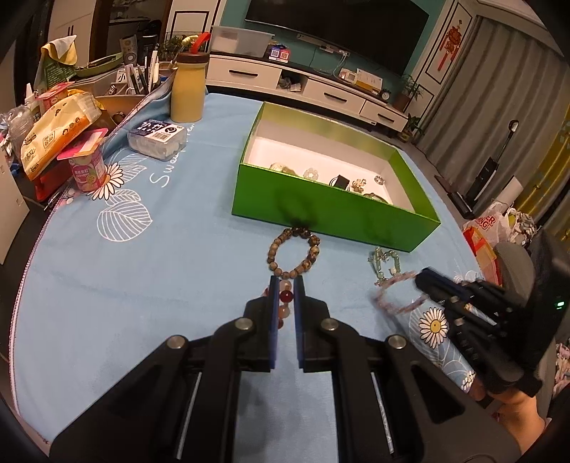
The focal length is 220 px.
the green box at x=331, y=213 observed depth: 247 mm
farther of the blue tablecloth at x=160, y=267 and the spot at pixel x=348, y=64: the spot at pixel x=348, y=64
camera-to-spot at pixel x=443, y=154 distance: 2022 mm
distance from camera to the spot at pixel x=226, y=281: 200 mm
